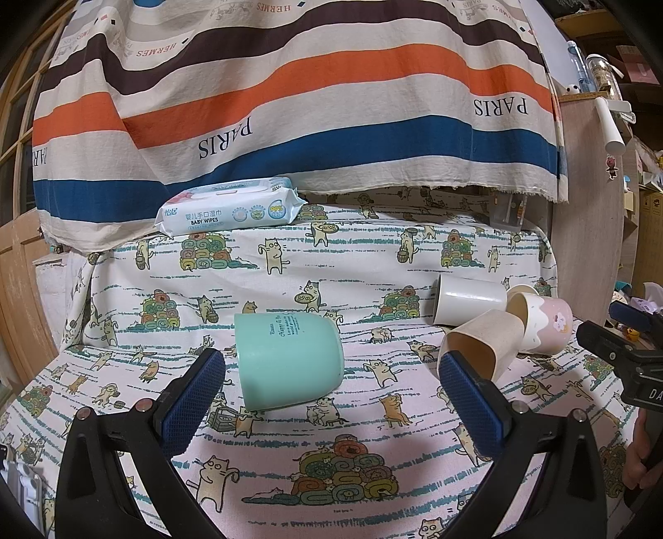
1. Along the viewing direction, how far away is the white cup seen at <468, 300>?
32.9 centimeters
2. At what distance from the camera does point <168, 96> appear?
25.7 centimeters
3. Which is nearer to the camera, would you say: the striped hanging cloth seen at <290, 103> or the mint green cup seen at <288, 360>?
the mint green cup
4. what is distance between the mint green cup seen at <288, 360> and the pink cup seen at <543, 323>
30.5 centimeters
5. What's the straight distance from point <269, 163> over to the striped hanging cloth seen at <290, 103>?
10.8 centimeters
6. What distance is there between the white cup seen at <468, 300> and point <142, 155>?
55.4 centimeters
